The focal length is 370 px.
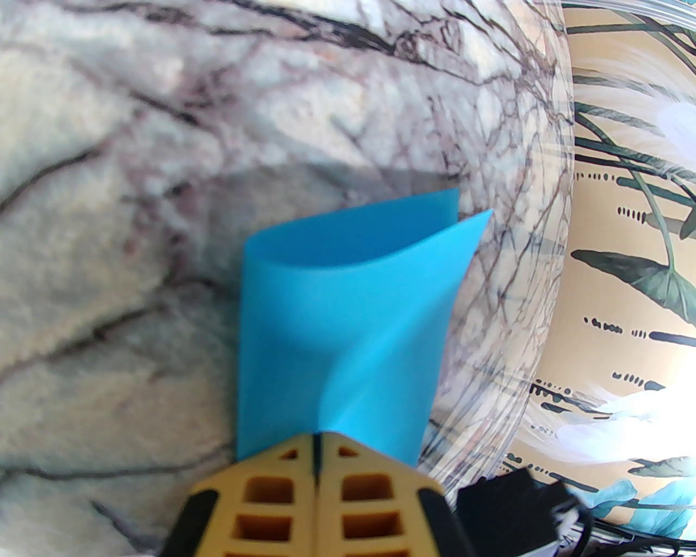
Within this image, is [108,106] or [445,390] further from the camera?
[445,390]

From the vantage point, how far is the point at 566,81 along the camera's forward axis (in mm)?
295

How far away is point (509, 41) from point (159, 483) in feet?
0.750

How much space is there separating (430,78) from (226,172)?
74 millimetres

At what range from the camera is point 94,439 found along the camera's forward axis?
5.0cm

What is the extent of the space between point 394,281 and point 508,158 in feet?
0.366

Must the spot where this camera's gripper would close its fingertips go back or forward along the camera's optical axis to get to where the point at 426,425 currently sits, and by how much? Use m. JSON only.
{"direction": "forward", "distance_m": 0.060}

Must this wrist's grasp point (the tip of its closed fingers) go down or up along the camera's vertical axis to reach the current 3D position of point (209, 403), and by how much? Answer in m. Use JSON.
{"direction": "up", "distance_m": 0.019}

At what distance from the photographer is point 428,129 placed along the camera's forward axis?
0.098 metres

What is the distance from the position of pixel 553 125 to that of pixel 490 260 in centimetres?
18.9

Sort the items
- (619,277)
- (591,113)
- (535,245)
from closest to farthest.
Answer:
(535,245)
(591,113)
(619,277)

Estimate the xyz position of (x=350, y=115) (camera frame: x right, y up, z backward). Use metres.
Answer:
(0.008, 0.034, -0.075)

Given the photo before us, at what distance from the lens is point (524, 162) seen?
18.0 cm

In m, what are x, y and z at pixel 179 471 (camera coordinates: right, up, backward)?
(-0.029, -0.044, -0.065)

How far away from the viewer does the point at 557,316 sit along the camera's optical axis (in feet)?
1.668

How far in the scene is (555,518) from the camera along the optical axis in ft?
0.242

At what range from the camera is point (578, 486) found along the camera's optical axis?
1.632 feet

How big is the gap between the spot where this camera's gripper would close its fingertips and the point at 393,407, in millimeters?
46

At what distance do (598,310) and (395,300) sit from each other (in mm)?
566

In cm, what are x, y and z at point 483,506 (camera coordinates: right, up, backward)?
(5.9, -8.3, -9.4)

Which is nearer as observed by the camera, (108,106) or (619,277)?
(108,106)

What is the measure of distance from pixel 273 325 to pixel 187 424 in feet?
0.089

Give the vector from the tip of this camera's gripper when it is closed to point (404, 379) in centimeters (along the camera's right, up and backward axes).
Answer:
(3.7, 0.6, -3.0)

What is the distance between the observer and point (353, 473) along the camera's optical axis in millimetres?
67

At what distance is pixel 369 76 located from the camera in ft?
0.250

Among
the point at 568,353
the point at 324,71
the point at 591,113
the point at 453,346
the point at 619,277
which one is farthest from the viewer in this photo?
the point at 568,353
